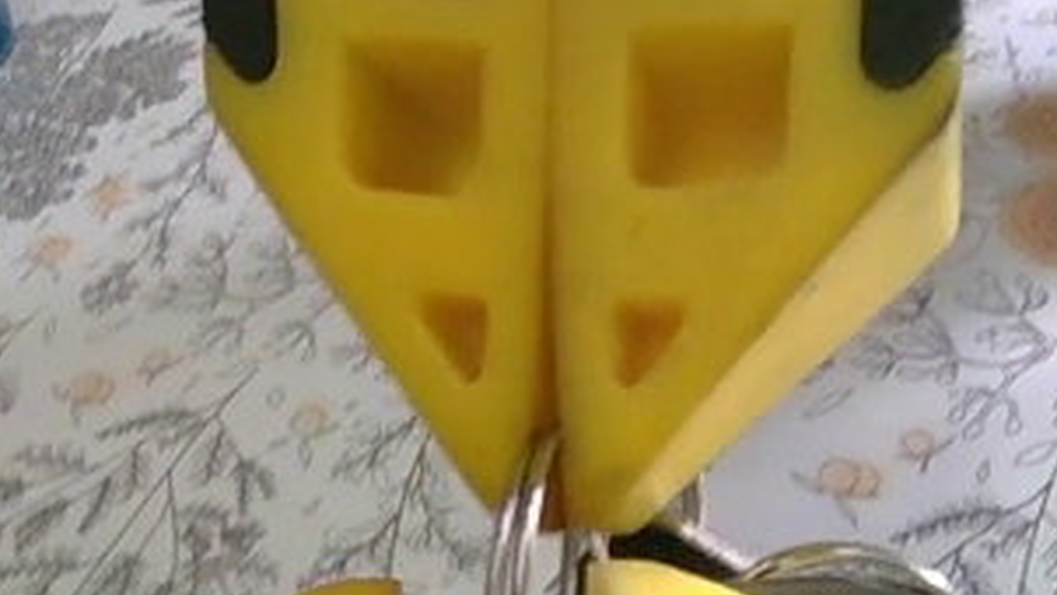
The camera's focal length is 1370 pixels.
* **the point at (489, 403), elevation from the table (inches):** 7.5
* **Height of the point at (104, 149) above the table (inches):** 0.0
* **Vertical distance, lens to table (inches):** 10.2
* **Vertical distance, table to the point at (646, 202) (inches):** 8.0
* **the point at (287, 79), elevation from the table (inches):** 8.2
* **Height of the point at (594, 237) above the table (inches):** 7.9
